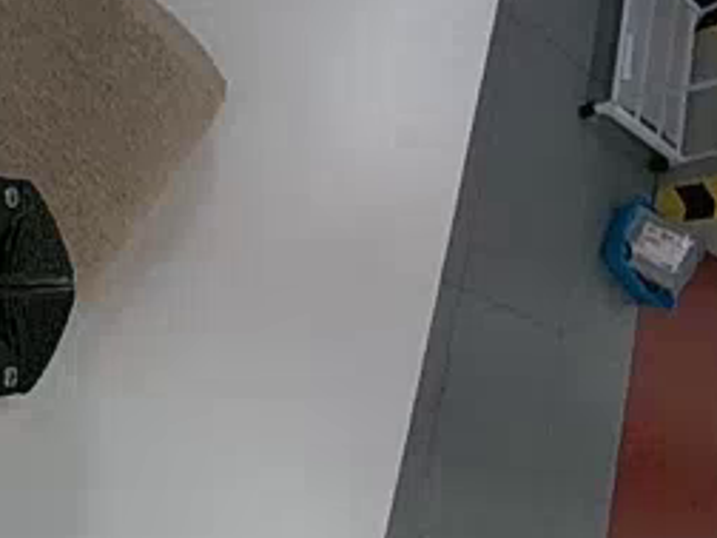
What is the distance between the spot at (621, 382) and the spot at (601, 488), measured point to point, in m? About 0.32 m apart.
If I'm looking through this camera, how far away is the spot at (604, 448), in m? Estimated at 1.88 m.
How far off is the spot at (280, 476) from whoever took this picture, in m? Depth: 0.31 m.
Is it more than 2.5 m from the camera to the spot at (601, 488)? nope
The spot at (650, 462) is how far from the camera, in m? Its depth is about 2.03 m.
Camera-to-spot at (422, 146) range, in m? It's about 0.38 m away.
